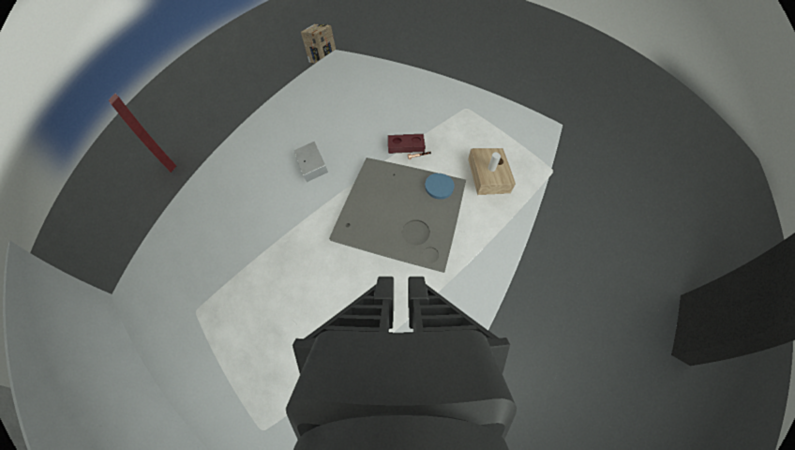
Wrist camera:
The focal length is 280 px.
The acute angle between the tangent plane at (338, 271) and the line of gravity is 90 deg.
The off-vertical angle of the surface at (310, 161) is 90 deg.
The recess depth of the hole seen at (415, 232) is 5mm.
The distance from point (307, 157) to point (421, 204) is 233mm.
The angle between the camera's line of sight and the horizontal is 63 deg.
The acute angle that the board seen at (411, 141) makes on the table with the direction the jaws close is 2 deg.
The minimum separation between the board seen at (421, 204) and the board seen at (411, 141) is 26mm.
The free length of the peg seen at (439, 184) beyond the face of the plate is 8mm.
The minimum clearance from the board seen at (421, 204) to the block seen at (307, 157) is 62mm.
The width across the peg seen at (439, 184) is 48mm.
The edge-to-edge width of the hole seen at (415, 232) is 43mm.
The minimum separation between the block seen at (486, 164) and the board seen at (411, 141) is 82mm.
